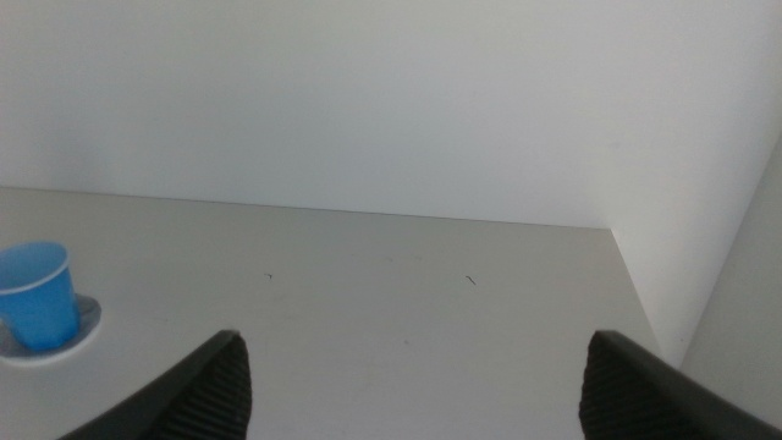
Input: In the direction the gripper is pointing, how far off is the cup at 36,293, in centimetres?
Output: About 28.5 cm along the axis.
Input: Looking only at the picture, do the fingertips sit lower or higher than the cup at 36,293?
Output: In the picture, the fingertips appear lower than the cup at 36,293.
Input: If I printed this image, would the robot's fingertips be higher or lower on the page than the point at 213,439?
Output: The robot's fingertips are higher in the image.
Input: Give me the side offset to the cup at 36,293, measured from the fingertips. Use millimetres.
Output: 285 mm to the left to line up with the cup at 36,293.
